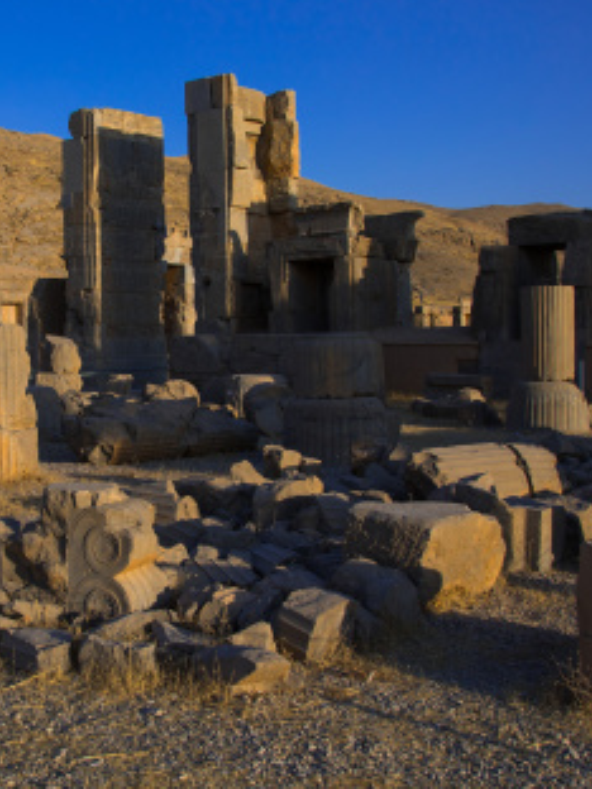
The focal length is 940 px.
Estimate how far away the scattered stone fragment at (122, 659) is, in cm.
425.0
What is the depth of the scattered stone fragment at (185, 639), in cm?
442.6
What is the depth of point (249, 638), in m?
4.408
